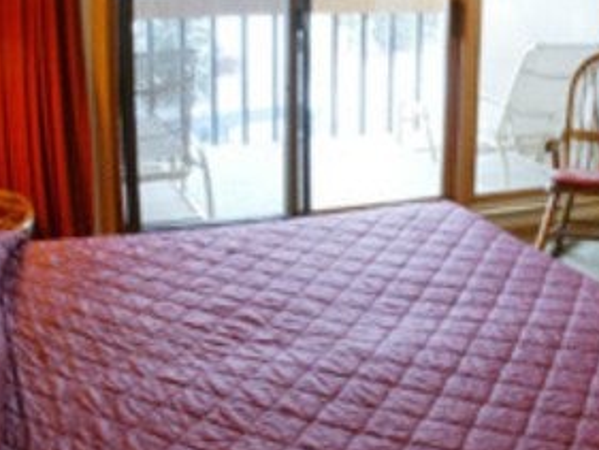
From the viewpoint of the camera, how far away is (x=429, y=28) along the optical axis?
396 cm

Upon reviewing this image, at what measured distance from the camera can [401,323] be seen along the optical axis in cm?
211

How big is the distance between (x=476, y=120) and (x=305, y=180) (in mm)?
851

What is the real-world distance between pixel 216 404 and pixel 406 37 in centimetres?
253

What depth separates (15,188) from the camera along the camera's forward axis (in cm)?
340

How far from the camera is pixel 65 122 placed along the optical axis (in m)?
3.39

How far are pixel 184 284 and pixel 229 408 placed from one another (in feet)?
1.95

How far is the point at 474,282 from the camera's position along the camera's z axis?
230 centimetres

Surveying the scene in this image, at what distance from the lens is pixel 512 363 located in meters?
1.92

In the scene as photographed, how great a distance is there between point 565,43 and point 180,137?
191cm

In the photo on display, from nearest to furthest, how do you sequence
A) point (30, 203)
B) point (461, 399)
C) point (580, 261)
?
point (461, 399)
point (30, 203)
point (580, 261)

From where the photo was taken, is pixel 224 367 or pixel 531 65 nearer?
pixel 224 367

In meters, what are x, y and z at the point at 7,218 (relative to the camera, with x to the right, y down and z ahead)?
(-0.97, -0.04, 3.13)

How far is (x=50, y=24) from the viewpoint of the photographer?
325 centimetres

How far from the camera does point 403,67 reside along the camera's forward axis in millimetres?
4024

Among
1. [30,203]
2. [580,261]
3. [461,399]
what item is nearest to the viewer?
[461,399]

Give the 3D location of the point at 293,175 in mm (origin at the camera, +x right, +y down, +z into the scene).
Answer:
(-18, -222, 3884)

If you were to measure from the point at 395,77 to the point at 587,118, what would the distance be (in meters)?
0.96

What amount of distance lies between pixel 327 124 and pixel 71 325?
2119 millimetres

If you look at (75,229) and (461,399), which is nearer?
(461,399)

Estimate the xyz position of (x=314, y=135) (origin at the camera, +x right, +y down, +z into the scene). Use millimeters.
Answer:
(76, -415, 4024)

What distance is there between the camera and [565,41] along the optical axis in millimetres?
4127
